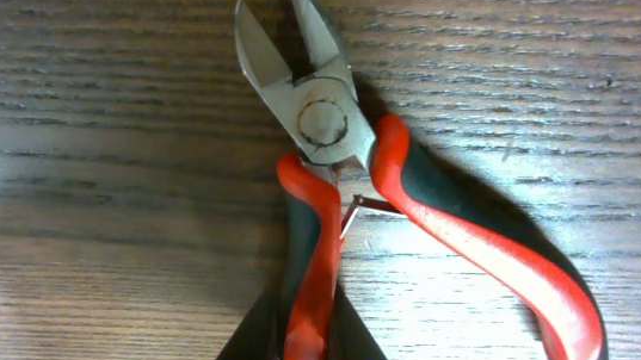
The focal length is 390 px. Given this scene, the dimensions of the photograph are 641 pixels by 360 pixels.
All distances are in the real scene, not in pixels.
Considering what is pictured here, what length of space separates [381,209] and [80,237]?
6.9cm

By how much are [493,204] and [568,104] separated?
24 millimetres

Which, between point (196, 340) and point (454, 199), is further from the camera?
point (196, 340)

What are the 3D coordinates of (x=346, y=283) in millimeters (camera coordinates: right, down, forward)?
(6, 25, 93)

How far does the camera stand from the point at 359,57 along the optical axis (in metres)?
0.069

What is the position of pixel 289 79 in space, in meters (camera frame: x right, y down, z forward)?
(-0.006, -0.018, 0.069)

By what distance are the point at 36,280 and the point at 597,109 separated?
130 millimetres

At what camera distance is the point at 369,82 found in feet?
0.234

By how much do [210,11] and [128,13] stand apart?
0.015m

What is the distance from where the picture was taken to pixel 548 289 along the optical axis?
0.085m

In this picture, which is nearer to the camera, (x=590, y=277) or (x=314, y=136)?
(x=314, y=136)

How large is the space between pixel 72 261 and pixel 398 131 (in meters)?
0.081

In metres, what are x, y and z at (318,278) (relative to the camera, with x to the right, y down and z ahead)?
(-0.001, 0.020, 0.080)

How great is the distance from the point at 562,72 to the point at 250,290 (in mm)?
80

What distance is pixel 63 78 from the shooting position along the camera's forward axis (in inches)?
2.74

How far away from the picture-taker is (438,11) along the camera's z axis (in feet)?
0.217

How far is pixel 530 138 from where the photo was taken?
0.077m

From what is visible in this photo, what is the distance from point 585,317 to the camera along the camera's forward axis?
0.089 metres

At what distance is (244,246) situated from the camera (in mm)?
88

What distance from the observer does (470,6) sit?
6.6 centimetres
